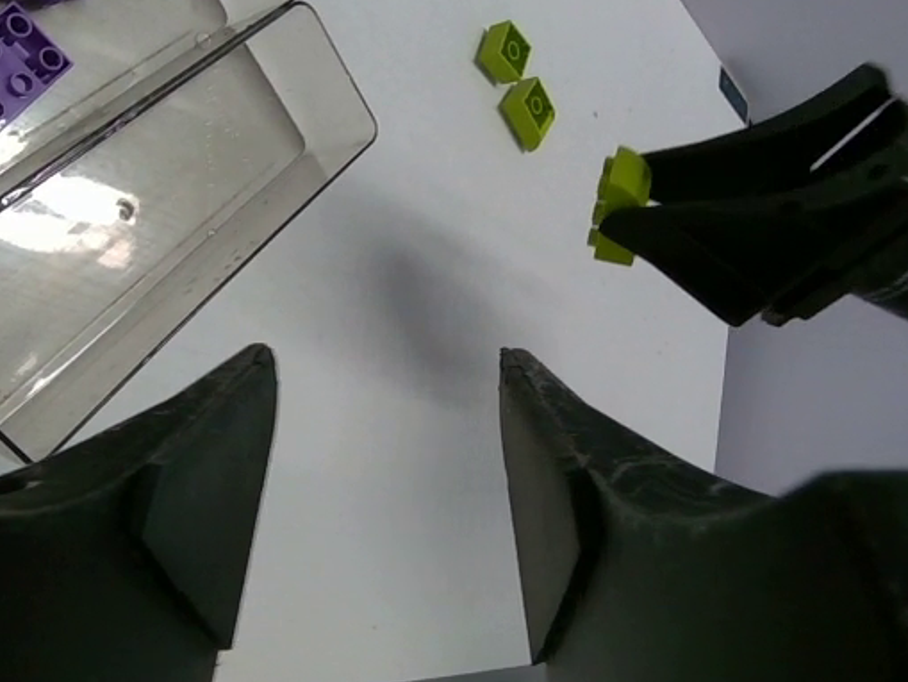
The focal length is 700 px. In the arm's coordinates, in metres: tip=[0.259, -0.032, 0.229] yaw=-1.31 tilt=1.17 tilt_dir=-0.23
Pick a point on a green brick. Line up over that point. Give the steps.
Green brick: pixel (528, 111)
Spot straight below the gripper: (18, 345)
Offset right in the image ≈ 0.341 m
Offset up in the image ≈ 0.172 m
Image right, in the arm's axes = (cos(yaw), sin(yaw)) = (cos(-1.31), sin(-1.31)) = (0.258, -0.966)
Image up, in the arm's axes = (-sin(yaw), cos(yaw)) = (0.966, 0.258)
Move = offset right * image right + offset up * image up = 0.341 * (0.258, -0.966) + 0.172 * (0.966, 0.258) = (0.254, -0.285) m
New position = tip + move = (0.259, -0.032) + (0.254, -0.285) = (0.513, -0.317) m
Distance to move = sqrt(0.254^2 + (-0.285)^2) = 0.382 m
Lined up already (within 0.02 m)? 0.382 >= 0.02, so no
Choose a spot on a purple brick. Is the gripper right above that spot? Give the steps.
Purple brick: pixel (2, 66)
Spot straight below the gripper: (18, 345)
Offset right in the image ≈ -0.017 m
Offset up in the image ≈ 0.110 m
Image right, in the arm's axes = (cos(yaw), sin(yaw)) = (cos(-1.31), sin(-1.31)) = (0.258, -0.966)
Image up, in the arm's axes = (-sin(yaw), cos(yaw)) = (0.966, 0.258)
Move = offset right * image right + offset up * image up = -0.017 * (0.258, -0.966) + 0.110 * (0.966, 0.258) = (0.102, 0.045) m
New position = tip + move = (0.259, -0.032) + (0.102, 0.045) = (0.361, 0.013) m
Distance to move = sqrt(0.102^2 + 0.045^2) = 0.111 m
Lined up (within 0.02 m)? 0.111 >= 0.02, so no
